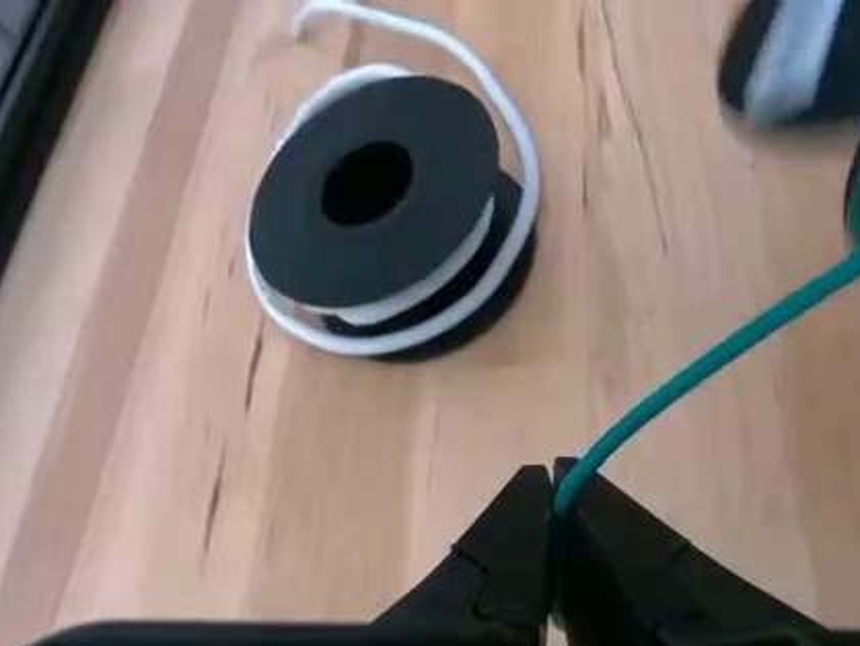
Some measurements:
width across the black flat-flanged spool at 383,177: 6.5 centimeters.
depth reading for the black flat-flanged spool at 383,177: 17.2 centimeters.
